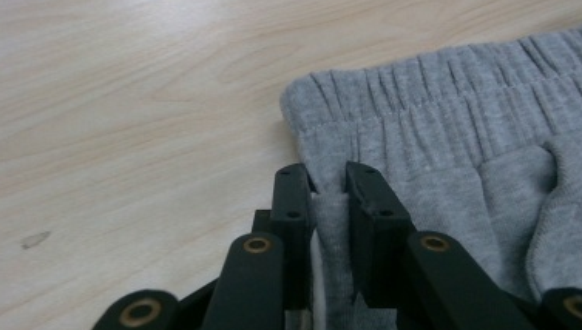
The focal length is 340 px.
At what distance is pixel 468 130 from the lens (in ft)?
0.366

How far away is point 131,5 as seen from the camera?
5.79 inches

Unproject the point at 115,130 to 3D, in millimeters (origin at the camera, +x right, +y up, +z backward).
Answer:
(-66, 13, -125)

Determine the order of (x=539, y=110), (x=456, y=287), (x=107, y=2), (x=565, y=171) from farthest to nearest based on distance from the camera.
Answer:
1. (x=107, y=2)
2. (x=539, y=110)
3. (x=565, y=171)
4. (x=456, y=287)

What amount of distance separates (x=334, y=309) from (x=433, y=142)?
6.2 cm

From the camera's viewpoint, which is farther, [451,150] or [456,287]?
[451,150]

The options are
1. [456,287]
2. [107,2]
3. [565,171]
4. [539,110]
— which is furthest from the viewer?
[107,2]

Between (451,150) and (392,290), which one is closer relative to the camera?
(392,290)

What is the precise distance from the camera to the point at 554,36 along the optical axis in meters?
0.136

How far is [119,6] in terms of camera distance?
14.7 cm

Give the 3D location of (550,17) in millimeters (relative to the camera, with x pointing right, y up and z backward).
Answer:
(120, 68, -152)

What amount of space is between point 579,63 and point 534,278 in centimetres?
9.5

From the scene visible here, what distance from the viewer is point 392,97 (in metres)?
0.118

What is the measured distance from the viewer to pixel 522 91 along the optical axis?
4.78 inches

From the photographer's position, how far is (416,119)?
0.374ft

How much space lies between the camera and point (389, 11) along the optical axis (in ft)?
0.494

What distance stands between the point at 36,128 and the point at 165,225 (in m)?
0.064

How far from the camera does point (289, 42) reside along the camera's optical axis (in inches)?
5.61

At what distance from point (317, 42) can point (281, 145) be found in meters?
0.055

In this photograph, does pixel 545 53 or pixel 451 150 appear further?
pixel 545 53

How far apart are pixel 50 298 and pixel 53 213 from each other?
1.08 inches

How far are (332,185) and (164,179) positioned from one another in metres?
0.060

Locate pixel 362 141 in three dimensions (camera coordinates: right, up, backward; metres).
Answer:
(0.023, 0.008, -0.110)
